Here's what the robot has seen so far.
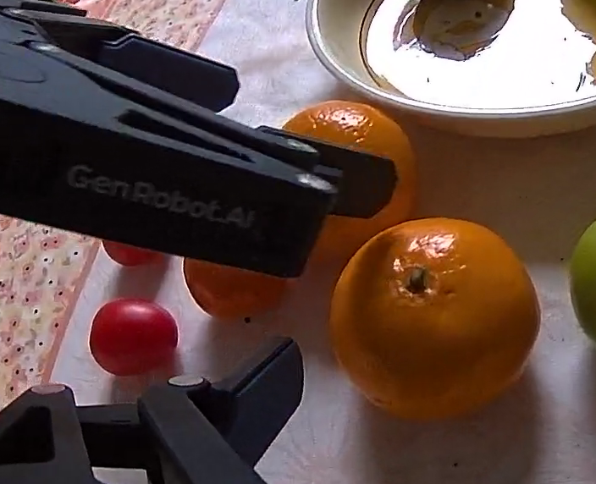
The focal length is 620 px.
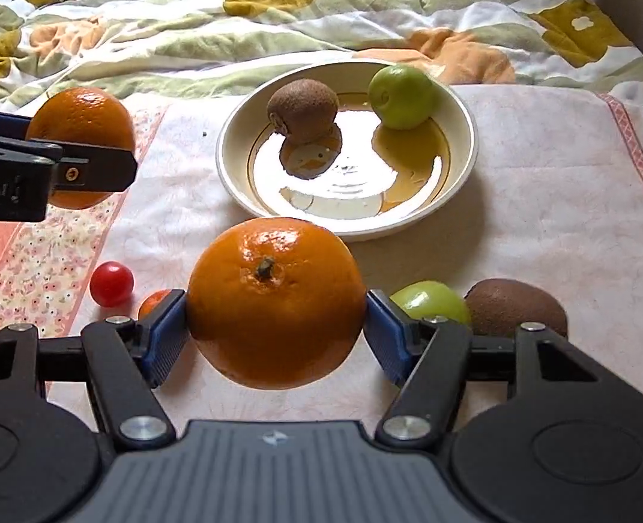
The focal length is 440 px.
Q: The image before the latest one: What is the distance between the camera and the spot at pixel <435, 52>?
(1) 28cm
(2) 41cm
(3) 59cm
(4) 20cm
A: (1)
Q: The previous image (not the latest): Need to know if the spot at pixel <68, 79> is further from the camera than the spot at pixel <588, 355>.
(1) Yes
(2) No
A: (2)
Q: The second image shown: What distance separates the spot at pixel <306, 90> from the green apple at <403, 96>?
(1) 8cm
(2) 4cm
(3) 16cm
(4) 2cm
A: (1)
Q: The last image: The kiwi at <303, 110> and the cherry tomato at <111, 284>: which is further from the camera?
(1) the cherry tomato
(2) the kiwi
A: (2)
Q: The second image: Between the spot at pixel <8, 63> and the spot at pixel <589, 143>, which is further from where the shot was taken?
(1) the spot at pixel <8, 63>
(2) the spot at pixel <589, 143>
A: (1)
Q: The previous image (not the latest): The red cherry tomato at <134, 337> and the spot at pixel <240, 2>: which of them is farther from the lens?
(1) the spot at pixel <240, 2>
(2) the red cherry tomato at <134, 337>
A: (1)
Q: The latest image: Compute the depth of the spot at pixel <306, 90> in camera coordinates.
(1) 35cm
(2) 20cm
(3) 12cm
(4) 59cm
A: (1)
